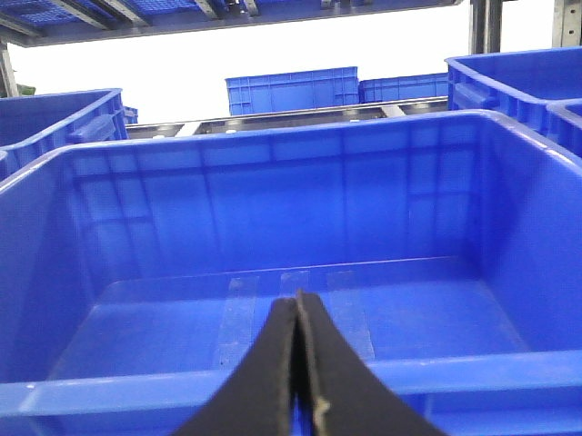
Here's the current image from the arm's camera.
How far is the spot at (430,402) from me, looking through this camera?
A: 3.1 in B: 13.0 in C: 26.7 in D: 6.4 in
D

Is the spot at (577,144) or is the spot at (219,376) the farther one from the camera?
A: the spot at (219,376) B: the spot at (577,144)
B

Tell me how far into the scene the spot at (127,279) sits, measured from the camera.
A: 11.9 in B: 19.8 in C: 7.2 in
B

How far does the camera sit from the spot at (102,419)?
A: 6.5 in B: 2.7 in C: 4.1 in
A

